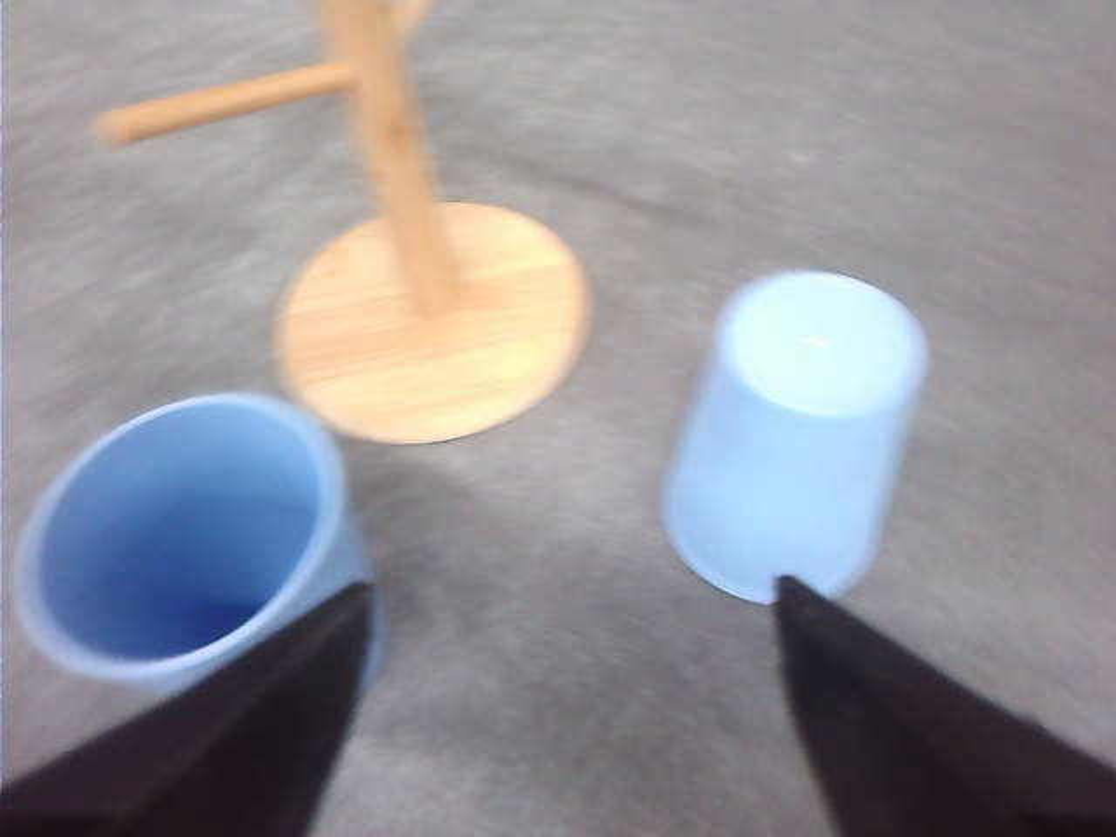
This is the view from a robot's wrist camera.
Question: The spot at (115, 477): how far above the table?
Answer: 10 centimetres

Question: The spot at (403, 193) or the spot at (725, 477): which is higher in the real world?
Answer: The spot at (403, 193)

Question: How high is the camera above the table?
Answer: 29 centimetres

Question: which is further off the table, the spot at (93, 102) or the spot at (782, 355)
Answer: The spot at (782, 355)

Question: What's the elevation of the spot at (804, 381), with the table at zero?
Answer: 11 centimetres

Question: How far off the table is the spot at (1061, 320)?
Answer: 0 centimetres

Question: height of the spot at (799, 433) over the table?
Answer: 10 centimetres

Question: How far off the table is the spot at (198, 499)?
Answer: 7 centimetres

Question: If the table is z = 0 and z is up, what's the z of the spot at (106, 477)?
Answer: 10 centimetres

